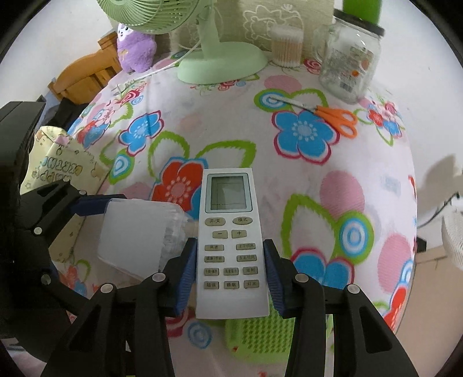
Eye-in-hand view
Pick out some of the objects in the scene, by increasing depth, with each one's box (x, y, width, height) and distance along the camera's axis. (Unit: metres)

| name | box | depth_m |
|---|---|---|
| clear plastic container | [98, 199, 99, 81] | 0.110 |
| orange scissors | [270, 95, 88, 44] | 0.183 |

